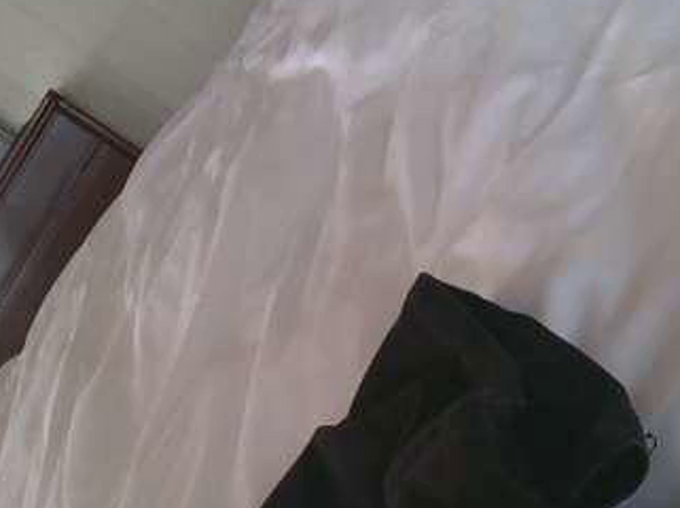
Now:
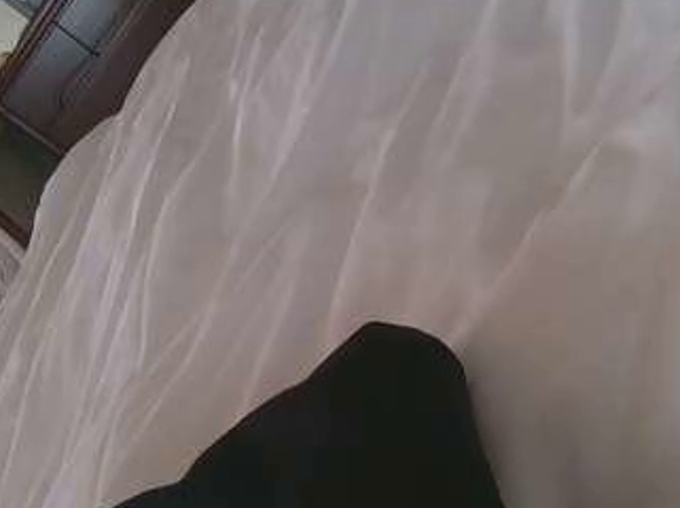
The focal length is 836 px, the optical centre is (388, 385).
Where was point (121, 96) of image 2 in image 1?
[21, 337]
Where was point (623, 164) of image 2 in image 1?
[461, 269]
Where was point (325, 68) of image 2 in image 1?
[208, 261]
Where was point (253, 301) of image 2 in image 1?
[167, 466]
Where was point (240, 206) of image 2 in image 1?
[146, 394]
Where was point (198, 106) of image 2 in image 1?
[97, 323]
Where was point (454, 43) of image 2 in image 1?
[315, 217]
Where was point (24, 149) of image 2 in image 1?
out of view
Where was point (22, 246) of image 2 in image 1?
out of view
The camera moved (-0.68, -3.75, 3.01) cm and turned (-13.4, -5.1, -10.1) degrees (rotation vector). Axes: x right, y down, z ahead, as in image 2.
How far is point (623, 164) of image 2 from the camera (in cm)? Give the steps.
In image 1: (461, 269)
Lens distortion: small
With the camera's turn undone = (461, 269) rotated by (13.4, 5.1, 10.1) degrees = (582, 80)
Disparity in y = 80 - 164 = -84 px
Pixels from centre = 80 - 385 = -305 px
Depth = (focal length · move down - pixels from centre · move ahead) / disparity = (836 · (-3.75) - (-305) · 3.01) / (-84) = (-3135 - (-918.05)) / (-84) = -2216.95 / (-84) = 26.4 cm
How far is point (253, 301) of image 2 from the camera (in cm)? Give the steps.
In image 1: (167, 466)
Lens distortion: small
With the camera's turn undone = (167, 466) rotated by (13.4, 5.1, 10.1) degrees = (250, 237)
Disparity in y = 237 - 301 = -64 px
Pixels from centre = 237 - 385 = -148 px
Depth = (focal length · move down - pixels from centre · move ahead) / disparity = (836 · (-3.75) - (-148) · 3.01) / (-64) = (-3135 - (-445.48)) / (-64) = -2689.52 / (-64) = 42.0 cm
